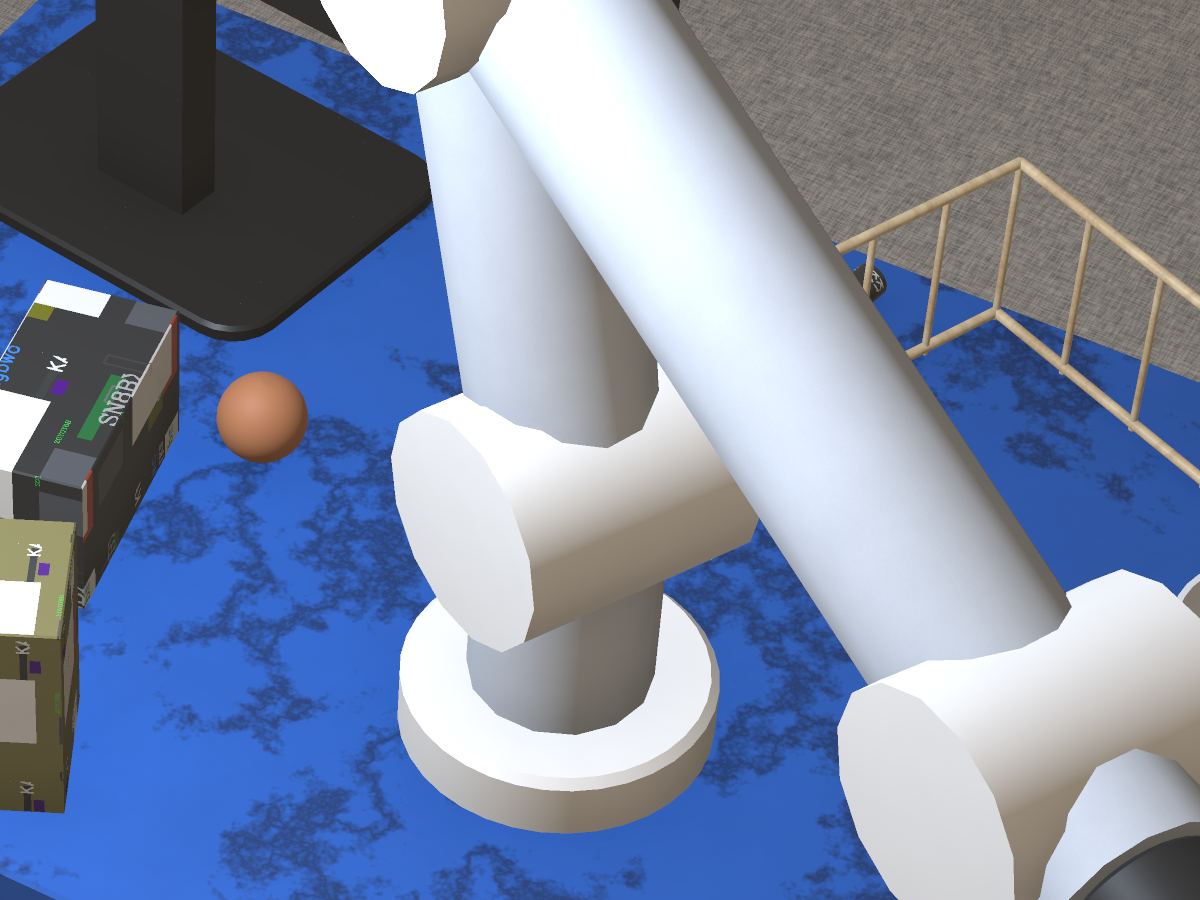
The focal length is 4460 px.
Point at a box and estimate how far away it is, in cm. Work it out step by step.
Position in the image: (87, 415)
Edges: (89, 290), (89, 599)
Size in pixels = 599 - 290 = 309 px
Actual size: about 14.7 cm
Distance = focal length * actual size / size in pixels = 4460 * 14.7 / 309 = 212.2 cm
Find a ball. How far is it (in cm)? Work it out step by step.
Position in the image: (262, 417)
Edges: (217, 417), (307, 417)
Size in pixels = 307 - 217 = 90 px
Actual size: about 4.2 cm
Distance = focal length * actual size / size in pixels = 4460 * 4.2 / 90 = 208.1 cm
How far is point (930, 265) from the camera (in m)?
3.211
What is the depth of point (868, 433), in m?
1.678
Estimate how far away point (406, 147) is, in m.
2.271
